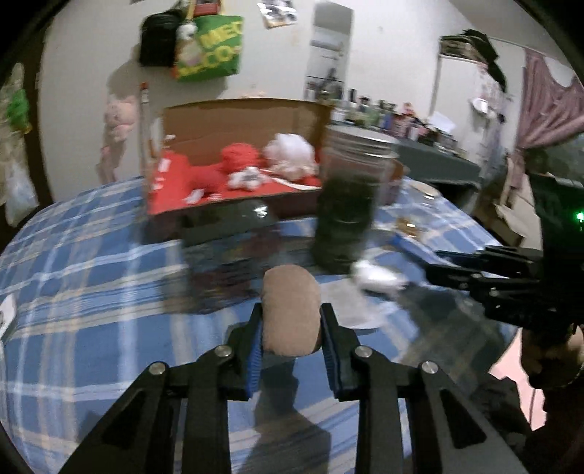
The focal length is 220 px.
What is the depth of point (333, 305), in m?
0.167
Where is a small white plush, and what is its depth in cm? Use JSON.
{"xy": [245, 179], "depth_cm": 31.6}
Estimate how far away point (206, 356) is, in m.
0.073
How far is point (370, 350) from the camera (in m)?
0.076
